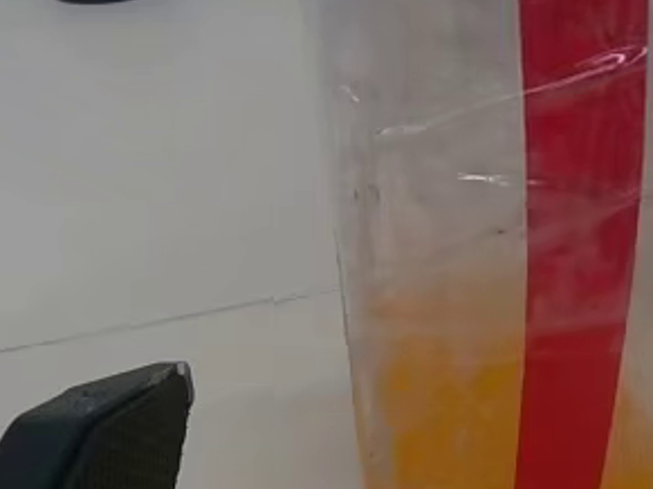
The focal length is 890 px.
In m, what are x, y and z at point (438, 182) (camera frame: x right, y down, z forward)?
(0.012, -0.006, 0.095)

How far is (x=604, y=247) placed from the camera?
3.86 inches

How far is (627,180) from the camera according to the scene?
0.313ft

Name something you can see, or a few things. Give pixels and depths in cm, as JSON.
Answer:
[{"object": "bottle", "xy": [530, 176], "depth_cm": 9.4}]

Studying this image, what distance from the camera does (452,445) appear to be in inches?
4.34

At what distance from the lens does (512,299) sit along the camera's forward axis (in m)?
0.100

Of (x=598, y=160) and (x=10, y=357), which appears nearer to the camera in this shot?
(x=598, y=160)

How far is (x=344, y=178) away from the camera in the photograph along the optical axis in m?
0.098

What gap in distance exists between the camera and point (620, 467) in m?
0.114

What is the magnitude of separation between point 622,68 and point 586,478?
5.5 cm

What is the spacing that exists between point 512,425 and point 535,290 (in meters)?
0.019

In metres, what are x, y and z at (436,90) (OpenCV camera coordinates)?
(0.011, -0.016, 0.091)

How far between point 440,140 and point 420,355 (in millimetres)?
27

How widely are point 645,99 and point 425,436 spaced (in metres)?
0.049

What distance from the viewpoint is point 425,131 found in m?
0.093

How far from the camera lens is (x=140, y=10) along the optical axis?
1.377 feet

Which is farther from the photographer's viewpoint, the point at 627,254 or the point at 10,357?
the point at 10,357
